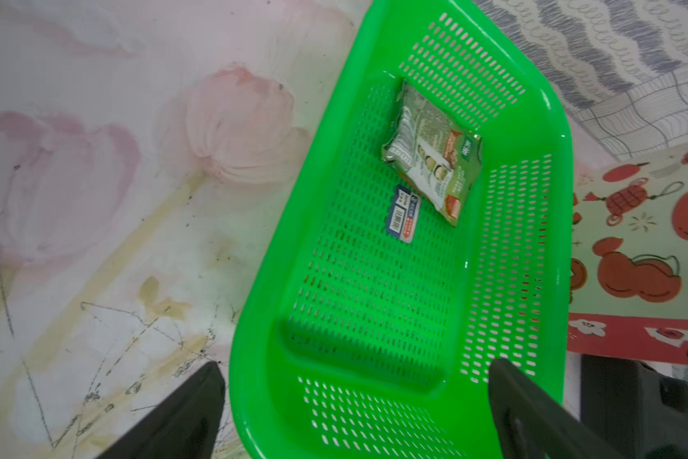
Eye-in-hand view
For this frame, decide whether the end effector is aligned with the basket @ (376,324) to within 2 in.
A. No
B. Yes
A. No

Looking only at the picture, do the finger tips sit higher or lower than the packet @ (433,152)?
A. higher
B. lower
B. lower

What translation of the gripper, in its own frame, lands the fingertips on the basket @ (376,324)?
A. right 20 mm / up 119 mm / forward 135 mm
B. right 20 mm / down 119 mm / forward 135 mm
B. right 20 mm / down 119 mm / forward 135 mm

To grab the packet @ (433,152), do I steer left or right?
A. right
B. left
A. right

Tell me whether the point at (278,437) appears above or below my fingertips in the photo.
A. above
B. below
B. below

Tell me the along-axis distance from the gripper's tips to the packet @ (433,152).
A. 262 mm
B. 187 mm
A. 262 mm

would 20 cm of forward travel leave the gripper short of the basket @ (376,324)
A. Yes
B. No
B. No

